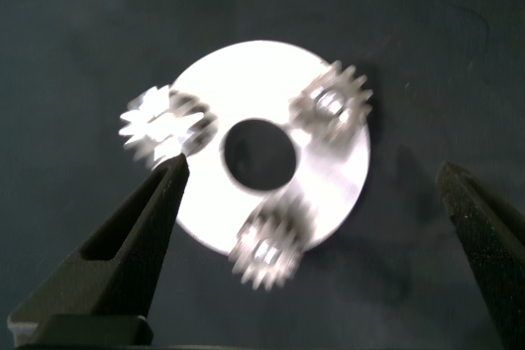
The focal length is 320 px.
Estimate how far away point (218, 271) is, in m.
0.229
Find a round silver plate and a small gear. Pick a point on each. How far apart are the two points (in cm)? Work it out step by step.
Round silver plate: pixel (248, 78), depth ≈ 18.8 cm
Small gear: pixel (170, 128), depth ≈ 16.9 cm
Gap across the image ≈ 5.0 cm
Depth gap = 18.8 − 16.9 = 1.9 cm
Total distance = √(gap across the image² + depth gap²) = √(5.0² + 1.9²) = 5.3 cm
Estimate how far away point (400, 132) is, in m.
0.200
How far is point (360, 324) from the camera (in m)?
0.232
